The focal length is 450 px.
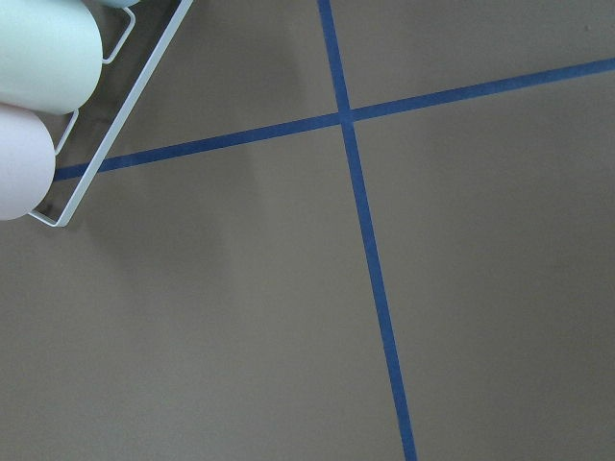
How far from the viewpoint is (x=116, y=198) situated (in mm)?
366

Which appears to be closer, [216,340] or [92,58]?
[92,58]

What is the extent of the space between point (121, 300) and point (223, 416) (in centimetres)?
12.7

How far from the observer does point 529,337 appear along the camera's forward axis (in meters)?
0.36

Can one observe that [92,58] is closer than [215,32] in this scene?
Yes

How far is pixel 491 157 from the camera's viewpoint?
0.36 meters

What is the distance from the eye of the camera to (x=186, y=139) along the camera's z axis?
0.36 metres

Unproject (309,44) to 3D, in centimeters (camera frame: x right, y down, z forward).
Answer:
(0.2, -15.2, 36.0)

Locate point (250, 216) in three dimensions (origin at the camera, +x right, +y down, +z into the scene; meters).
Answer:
(-0.047, -0.014, 0.364)

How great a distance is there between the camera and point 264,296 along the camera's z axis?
14.39 inches

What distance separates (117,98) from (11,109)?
114 mm

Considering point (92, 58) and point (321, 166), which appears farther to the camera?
point (321, 166)

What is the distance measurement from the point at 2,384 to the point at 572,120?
1.690 ft

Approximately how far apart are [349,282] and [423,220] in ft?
0.26

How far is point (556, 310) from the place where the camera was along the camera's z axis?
0.36m

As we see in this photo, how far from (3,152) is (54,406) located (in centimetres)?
23.0

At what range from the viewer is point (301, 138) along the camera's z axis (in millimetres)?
362

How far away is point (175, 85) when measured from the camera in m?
0.36

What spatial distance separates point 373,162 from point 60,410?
1.082ft

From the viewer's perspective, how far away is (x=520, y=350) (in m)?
0.36

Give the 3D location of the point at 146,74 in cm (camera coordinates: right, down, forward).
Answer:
(-13.0, -12.8, 35.9)
